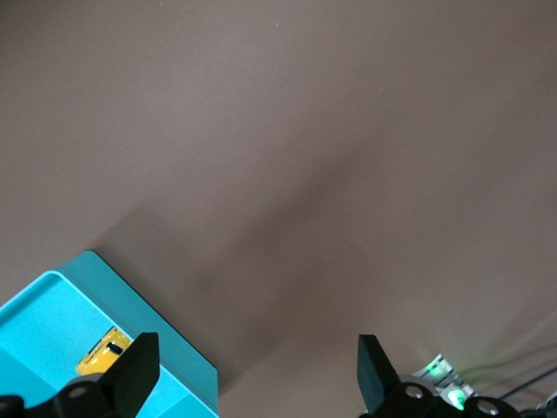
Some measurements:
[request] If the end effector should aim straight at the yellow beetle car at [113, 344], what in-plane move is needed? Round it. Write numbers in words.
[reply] left twenty-five centimetres; down seventeen centimetres
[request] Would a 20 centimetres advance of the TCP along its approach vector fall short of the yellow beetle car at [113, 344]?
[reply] yep
